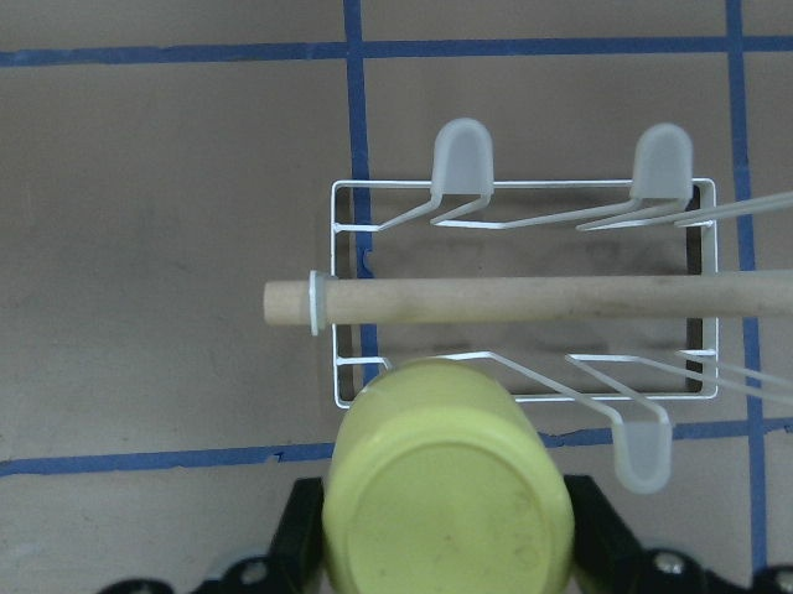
Q1. Do we move right or left to line up with the wooden dowel at pixel x=521, y=301?
A1. Right

Q2. In the camera's picture, would you move the gripper up or down to point at the wooden dowel at pixel x=521, y=301?
A2. Up

Q3. I need the approach-axis distance from the fingertips to the wooden dowel at pixel x=521, y=301.
A3. 2.1 cm

